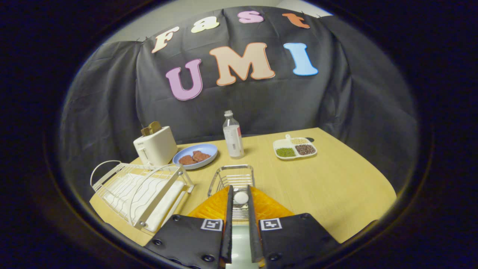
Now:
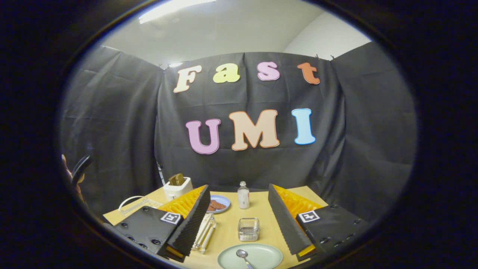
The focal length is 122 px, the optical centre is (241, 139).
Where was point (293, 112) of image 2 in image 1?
[285, 45]
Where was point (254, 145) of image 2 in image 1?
[243, 77]
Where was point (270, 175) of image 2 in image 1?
[270, 115]
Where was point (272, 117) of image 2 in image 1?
[261, 48]
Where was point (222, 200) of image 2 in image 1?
[208, 149]
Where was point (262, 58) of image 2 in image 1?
[242, 9]
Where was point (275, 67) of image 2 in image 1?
[258, 14]
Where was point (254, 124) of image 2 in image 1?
[241, 56]
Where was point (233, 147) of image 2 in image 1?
[219, 82]
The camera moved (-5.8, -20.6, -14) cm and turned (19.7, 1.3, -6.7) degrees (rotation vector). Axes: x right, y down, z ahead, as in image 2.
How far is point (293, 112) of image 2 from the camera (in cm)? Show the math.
Match in image 1: (285, 45)
Lens distortion: too large to triangulate
Depth: about 82.3 cm
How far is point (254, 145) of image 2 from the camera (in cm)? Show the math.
Match in image 1: (243, 77)
Lens distortion: too large to triangulate
Depth: about 85.7 cm
